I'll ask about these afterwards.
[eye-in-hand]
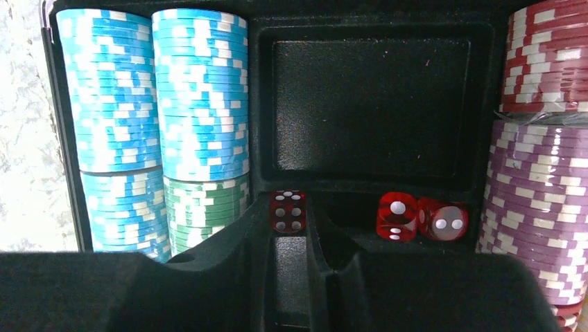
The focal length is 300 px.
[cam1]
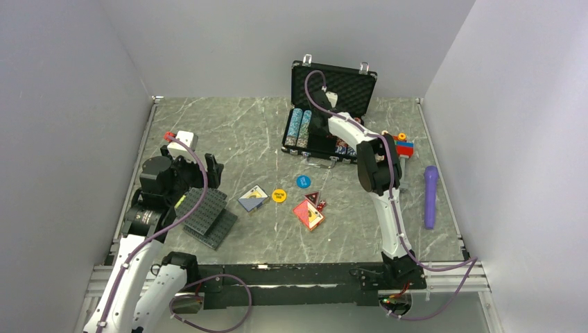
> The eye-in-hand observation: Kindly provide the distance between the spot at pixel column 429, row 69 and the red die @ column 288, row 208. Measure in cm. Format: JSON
{"value_cm": 9.3}
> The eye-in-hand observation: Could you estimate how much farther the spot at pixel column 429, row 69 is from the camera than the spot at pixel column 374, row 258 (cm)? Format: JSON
{"value_cm": 10.4}
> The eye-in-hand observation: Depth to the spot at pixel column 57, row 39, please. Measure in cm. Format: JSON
{"value_cm": 13.8}
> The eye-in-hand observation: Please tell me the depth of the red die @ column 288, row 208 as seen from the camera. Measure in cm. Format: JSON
{"value_cm": 14.0}
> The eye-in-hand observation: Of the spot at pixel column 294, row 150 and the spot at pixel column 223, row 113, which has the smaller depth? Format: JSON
{"value": "spot at pixel column 223, row 113"}
